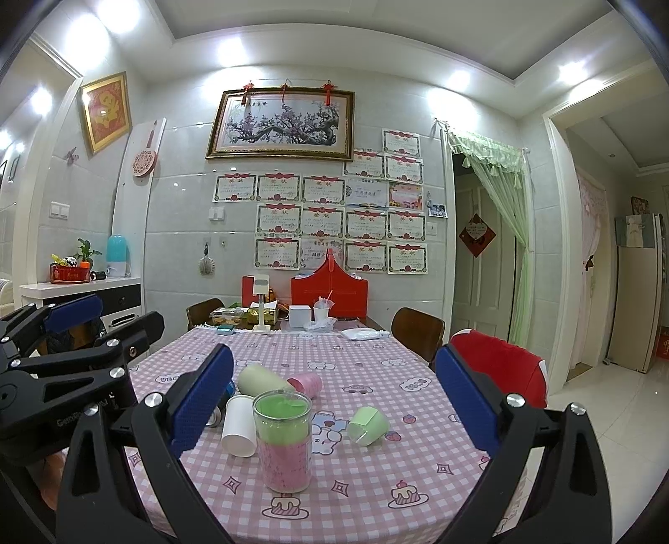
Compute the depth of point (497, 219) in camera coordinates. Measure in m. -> About 2.04 metres from the camera.
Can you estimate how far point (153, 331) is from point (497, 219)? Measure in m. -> Approximately 2.59 metres.
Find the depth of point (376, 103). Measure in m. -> About 1.59 metres.
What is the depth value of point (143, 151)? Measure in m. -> Around 1.34 metres.
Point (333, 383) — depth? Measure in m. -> Approximately 0.60 metres.
